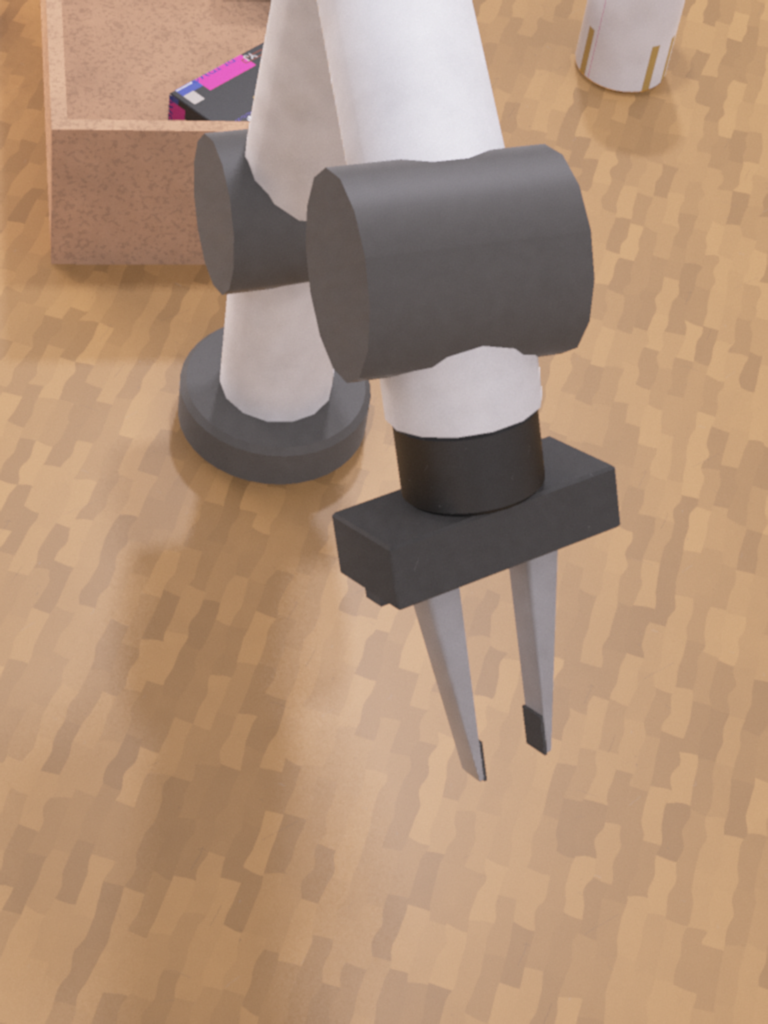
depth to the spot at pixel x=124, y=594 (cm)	133
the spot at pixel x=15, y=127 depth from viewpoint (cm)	161
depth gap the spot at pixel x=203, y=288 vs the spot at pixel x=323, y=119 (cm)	33
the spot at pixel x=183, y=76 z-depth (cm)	167
